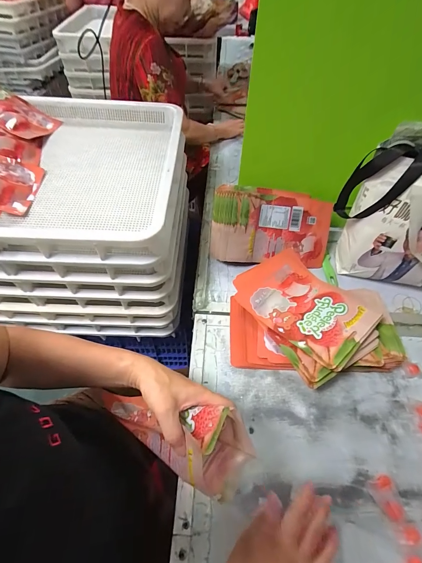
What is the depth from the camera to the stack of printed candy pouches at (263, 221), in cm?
67.5
